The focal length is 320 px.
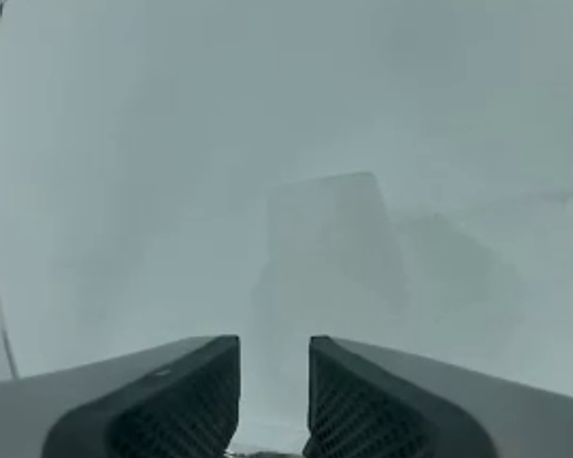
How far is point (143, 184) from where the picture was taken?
57.6cm

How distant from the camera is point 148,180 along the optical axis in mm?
569

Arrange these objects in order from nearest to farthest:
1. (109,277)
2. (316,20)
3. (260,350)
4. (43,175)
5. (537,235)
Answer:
(537,235), (316,20), (260,350), (109,277), (43,175)

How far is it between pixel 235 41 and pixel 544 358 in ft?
2.104

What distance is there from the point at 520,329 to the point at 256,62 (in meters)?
0.525

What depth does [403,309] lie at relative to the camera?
41.0cm

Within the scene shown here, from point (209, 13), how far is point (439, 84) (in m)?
0.407

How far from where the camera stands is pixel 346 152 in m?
0.420

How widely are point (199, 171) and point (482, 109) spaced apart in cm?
43.1

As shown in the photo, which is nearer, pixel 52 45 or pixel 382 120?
pixel 382 120

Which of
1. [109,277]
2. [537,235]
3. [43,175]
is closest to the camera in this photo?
[537,235]

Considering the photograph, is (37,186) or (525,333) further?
(37,186)

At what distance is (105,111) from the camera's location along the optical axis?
60.9cm

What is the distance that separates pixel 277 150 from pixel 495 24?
346mm

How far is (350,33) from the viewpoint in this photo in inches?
15.52

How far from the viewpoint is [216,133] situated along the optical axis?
1.636 ft

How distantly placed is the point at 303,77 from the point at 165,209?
33.3cm

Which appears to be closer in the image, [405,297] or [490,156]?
[490,156]

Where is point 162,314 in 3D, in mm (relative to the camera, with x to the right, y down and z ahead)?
(-230, 164, 583)

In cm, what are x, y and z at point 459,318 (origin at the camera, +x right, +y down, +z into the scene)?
(21.7, 11.8, 38.2)

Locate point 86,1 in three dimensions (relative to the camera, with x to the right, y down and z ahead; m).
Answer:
(-0.532, -0.582, 0.626)

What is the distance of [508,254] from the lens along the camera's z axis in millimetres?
352

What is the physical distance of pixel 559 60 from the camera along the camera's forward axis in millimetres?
295
